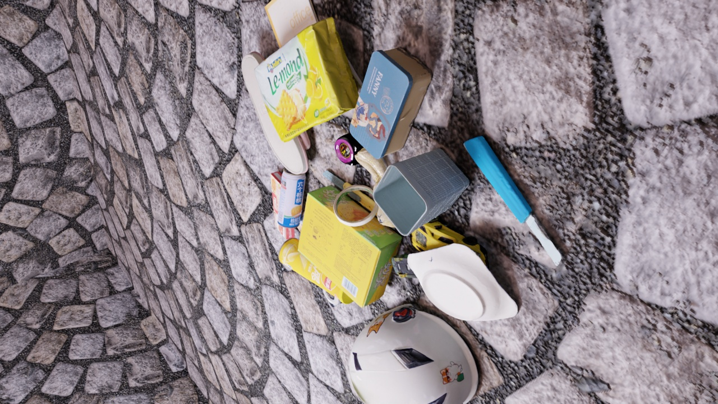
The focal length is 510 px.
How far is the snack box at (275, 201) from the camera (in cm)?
124.5
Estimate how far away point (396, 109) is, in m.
0.79
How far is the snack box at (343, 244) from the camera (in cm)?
104.1
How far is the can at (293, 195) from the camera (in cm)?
116.5
